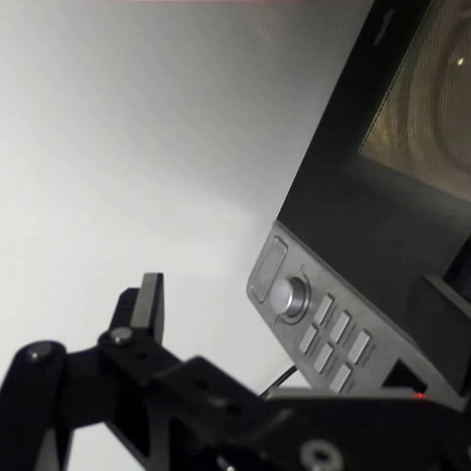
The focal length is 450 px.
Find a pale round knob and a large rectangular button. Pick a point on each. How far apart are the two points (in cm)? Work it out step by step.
Pale round knob: at (288, 292), depth ~ 35.6 cm
Large rectangular button: at (364, 337), depth ~ 29.0 cm
Difference across the image ~ 4.1 cm
Depth difference = 35.6 - 29.0 = 6.6 cm
Straight-line distance = sqrt(difference across the image**2 + depth difference**2) = sqrt(4.1**2 + 6.6**2) = 7.8 cm
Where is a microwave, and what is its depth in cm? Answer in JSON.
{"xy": [445, 231], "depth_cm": 25.9}
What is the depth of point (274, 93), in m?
0.379
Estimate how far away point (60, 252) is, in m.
0.389
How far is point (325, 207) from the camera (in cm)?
35.8
